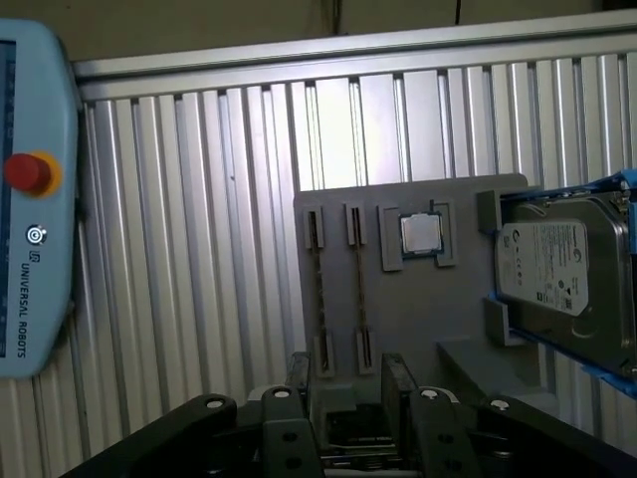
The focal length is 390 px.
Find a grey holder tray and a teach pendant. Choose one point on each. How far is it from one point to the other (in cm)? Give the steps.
Grey holder tray: pixel (418, 310), depth ≈ 34.8 cm
Teach pendant: pixel (30, 209), depth ≈ 31.9 cm
Difference across the image ≈ 33.6 cm
Depth difference = 34.8 − 31.9 = 2.9 cm
Total distance = √(difference across the image² + depth difference²) = √(33.6² + 2.9²) = 33.7 cm
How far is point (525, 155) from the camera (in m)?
0.348
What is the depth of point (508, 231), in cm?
31.1
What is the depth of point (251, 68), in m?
0.351
